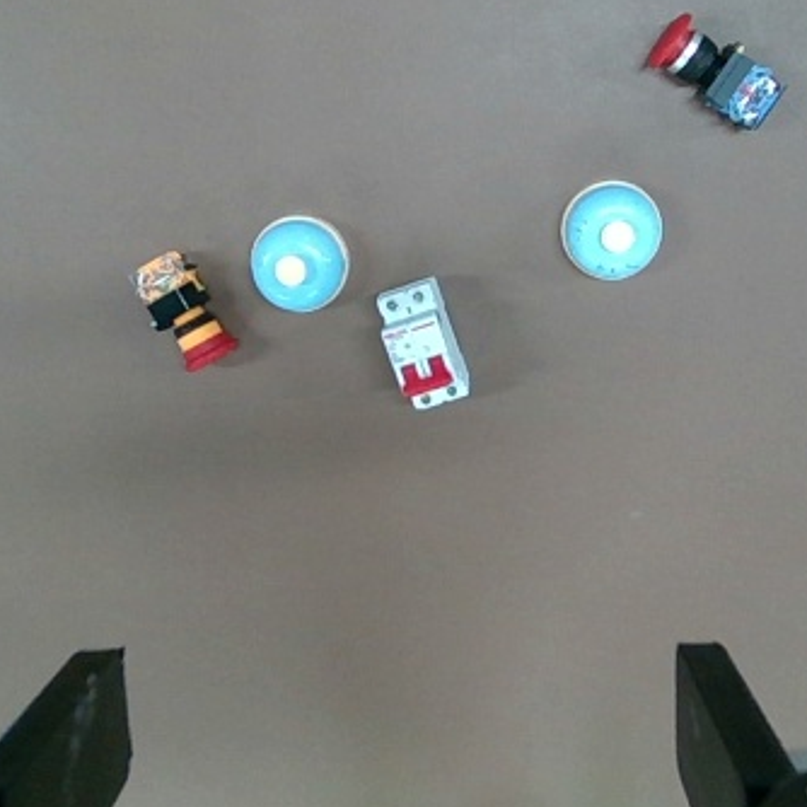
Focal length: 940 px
The glossy light-blue dome-shaped bell at (298, 252) is approximately 0.06 meters in width.
The estimated width of the white breaker-like block at (426, 361) is 0.04 meters.
The camera's distance to the glossy light-blue dome-shaped bell at (298, 252) comes out to 0.59 meters.
